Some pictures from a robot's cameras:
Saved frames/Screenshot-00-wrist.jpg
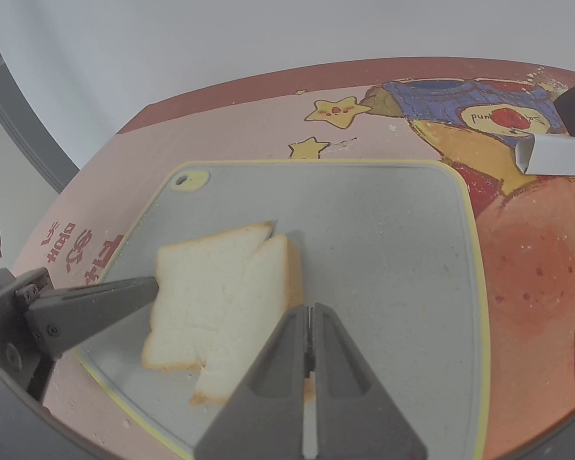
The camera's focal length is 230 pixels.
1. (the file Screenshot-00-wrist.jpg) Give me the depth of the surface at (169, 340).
Approx. 10.4cm
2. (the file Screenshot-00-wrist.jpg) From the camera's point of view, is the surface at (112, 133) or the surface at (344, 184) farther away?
The surface at (112, 133)
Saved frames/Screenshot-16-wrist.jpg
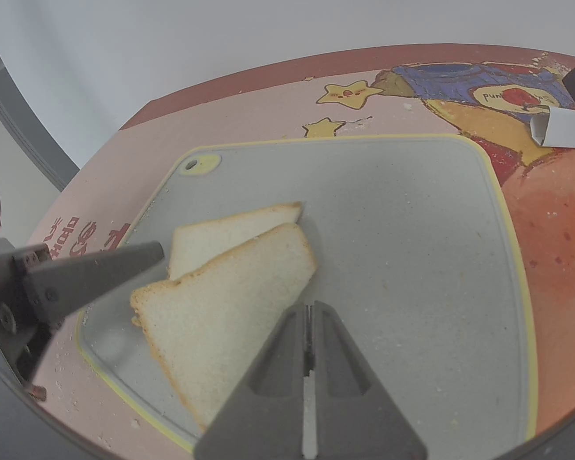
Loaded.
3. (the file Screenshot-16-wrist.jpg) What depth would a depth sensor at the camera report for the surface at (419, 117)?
Approx. 14.3cm
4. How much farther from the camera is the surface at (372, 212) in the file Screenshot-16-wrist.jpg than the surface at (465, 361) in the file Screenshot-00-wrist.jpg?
4.0cm
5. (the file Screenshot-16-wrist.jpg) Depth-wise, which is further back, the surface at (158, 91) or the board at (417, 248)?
The surface at (158, 91)
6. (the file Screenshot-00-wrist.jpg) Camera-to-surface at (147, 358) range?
Approx. 10.5cm
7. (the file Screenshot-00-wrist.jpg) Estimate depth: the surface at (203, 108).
Approx. 31.9cm
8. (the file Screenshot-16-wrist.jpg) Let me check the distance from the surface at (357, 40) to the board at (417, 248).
Approx. 32.6cm
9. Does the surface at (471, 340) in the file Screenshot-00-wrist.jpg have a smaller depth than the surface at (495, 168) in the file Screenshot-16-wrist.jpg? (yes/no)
Yes
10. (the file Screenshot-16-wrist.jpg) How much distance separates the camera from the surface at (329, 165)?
Approx. 14.1cm
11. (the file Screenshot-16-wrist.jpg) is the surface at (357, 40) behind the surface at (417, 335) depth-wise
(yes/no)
Yes
